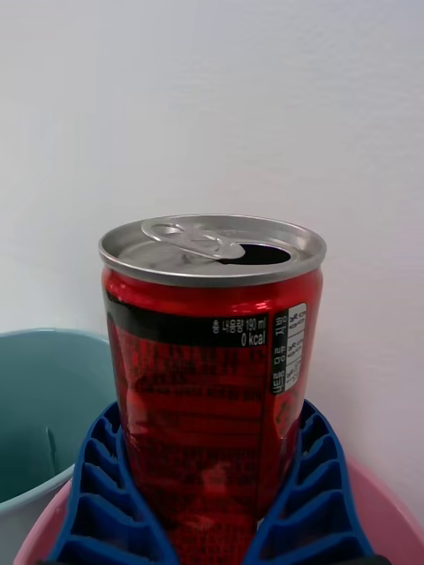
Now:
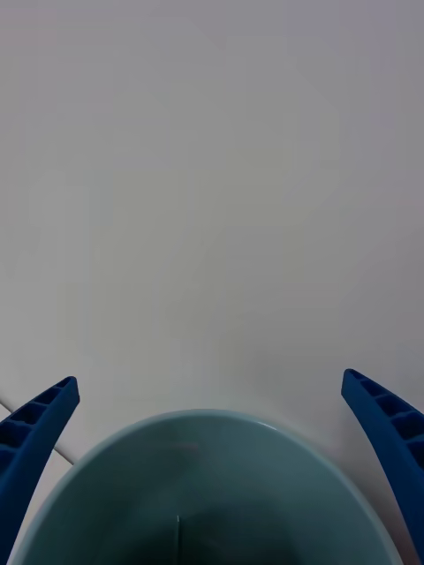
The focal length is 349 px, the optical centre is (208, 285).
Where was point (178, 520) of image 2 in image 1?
[47, 430]
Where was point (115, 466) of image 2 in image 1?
out of view
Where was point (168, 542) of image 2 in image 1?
[41, 452]
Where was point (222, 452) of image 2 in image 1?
[64, 363]
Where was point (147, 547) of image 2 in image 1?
[22, 455]
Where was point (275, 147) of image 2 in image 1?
[58, 129]
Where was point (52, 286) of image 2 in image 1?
out of view
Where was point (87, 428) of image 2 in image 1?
out of view
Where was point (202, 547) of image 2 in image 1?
[69, 455]
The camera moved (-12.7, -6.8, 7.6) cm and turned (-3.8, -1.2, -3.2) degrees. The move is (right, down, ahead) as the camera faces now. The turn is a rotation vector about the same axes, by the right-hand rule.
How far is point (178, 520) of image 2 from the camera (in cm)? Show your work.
Same point in image 1: (47, 430)
Lens distortion: too large to triangulate
Depth ≈ 25.2 cm
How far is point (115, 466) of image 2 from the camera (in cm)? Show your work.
Same point in image 1: out of view, so can't triangulate
Depth ≈ 20.3 cm
